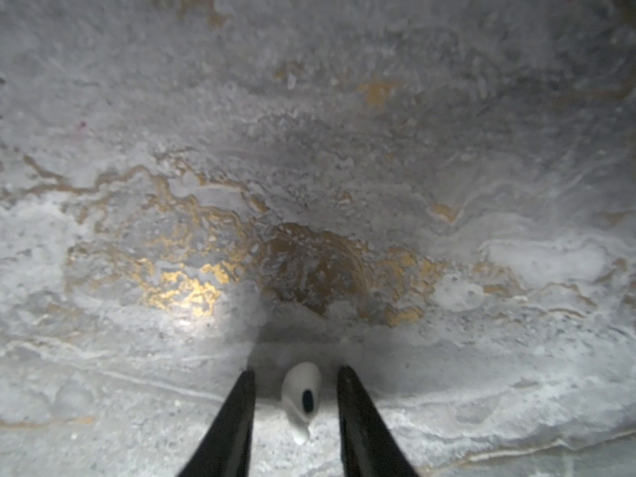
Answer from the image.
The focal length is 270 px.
Operator: Let me check the distance from the spot at pixel (86, 168) to the spot at pixel (294, 297). (in millimetres) Number only.
Robot: 72
Operator: distance from camera to the spot at pixel (547, 227)? (in millimetres) Number only.
Robot: 88
Operator: Looking at this photo, what's the depth of the spot at pixel (294, 297)? (in millimetres) Number only.
Robot: 87
Operator: Estimate how far from the lens the spot at pixel (86, 168) is. (in millimetres) Number only.
Robot: 72
Operator: What depth would a depth sensor at the camera report for the spot at pixel (95, 398)? (in millimetres) Number only.
Robot: 91
Operator: what is distance of the spot at pixel (363, 107) to the camera
(in millimetres) Number only.
Robot: 75
Operator: If I'm looking through this camera, how far away is the spot at pixel (303, 371)? (in millimetres) Number only.
Robot: 92
Operator: Estimate how far from the lens the spot at pixel (507, 181) is. (in millimetres) Number only.
Robot: 83
